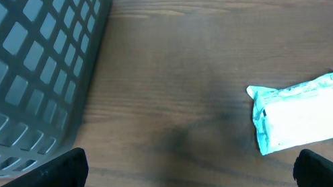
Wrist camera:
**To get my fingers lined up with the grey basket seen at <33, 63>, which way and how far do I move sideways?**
0.137 m to the left

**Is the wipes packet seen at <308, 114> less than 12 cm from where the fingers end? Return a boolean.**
false

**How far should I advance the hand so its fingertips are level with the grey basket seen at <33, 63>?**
0.108 m

